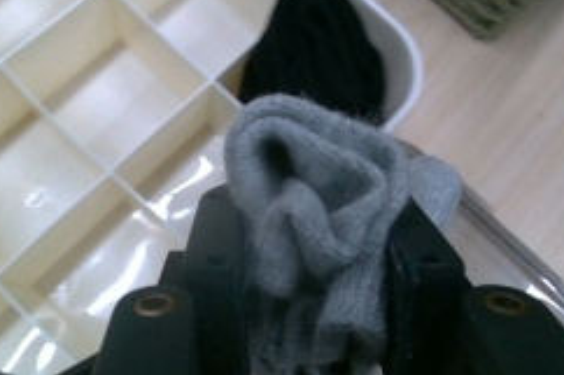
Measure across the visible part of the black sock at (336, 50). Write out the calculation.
Actual size ≈ 5.0 cm
Opposite edges: (259, 37), (383, 59)
Size in the image = sqrt((383 - 259)^2 + (59 - 37)^2) = 126 px
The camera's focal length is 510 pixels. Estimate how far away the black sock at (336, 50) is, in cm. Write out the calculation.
Distance from the camera = focal length * actual size / size in the image = 510 * 5.0 / 126 = 20.2 cm
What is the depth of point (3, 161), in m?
0.24
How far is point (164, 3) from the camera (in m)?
0.27
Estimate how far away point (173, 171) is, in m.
0.25
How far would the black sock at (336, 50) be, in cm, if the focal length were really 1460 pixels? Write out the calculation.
Distance from the camera = focal length * actual size / size in the image = 1460 * 5.0 / 126 = 57.9 cm
